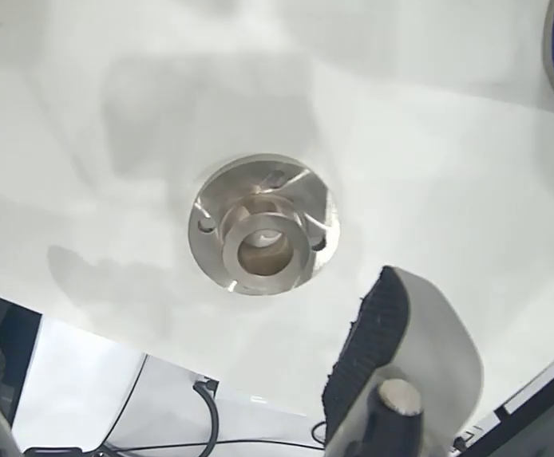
Operator: Tell me the distance between the camera and the surface at <31, 178>.
Robot: Its depth is about 13.4 cm.
Operator: What's the distance from my viewpoint to the round metal fitting located at <263, 222>?
Robot: 13.2 cm.
Operator: Please compute the straight-line distance between the round metal fitting located at <263, 222> and the surface at <549, 112>.
Robot: roughly 10.1 cm
Operator: Does the surface at <295, 305> sit beyond the 20 cm mark from the camera?
Robot: Nope
